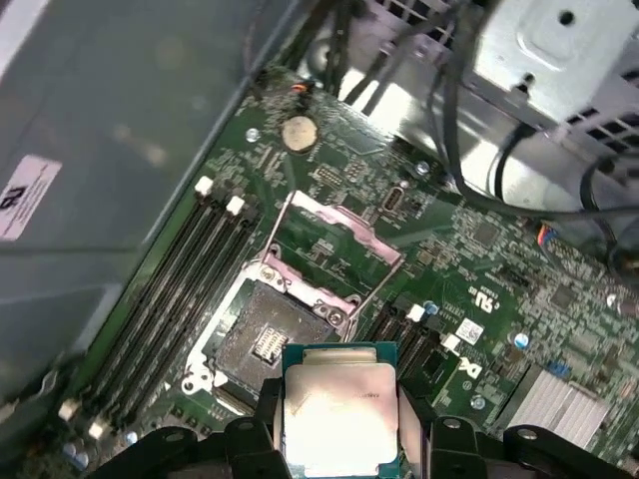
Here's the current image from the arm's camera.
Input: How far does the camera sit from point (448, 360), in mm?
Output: 228 mm.
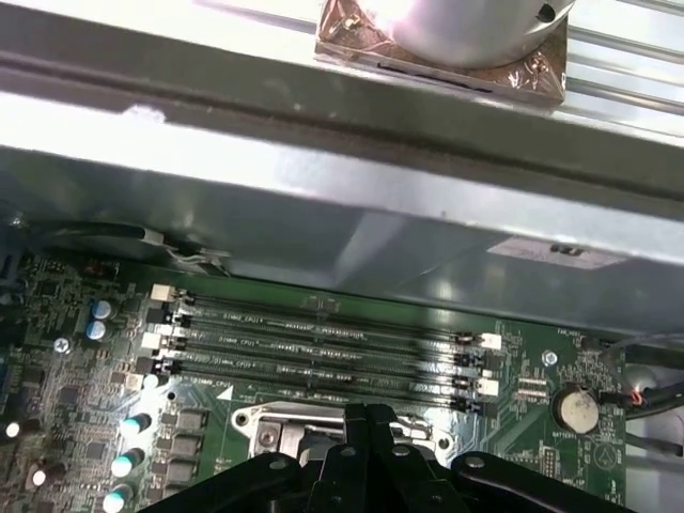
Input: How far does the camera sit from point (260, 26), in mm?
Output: 255 mm.
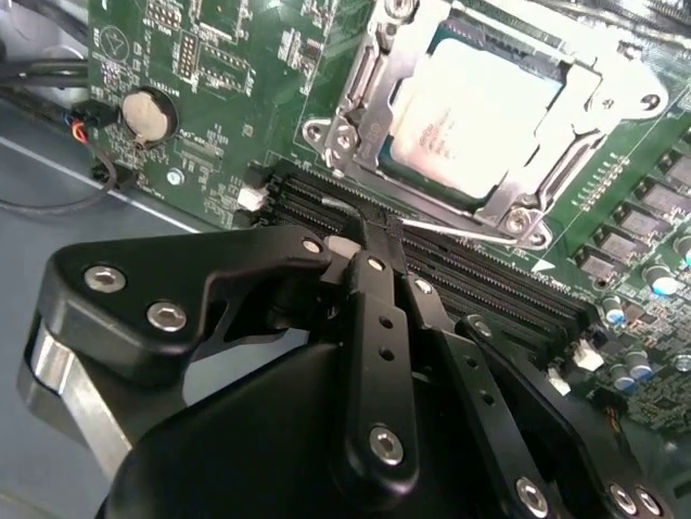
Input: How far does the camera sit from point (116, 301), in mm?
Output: 68 mm.
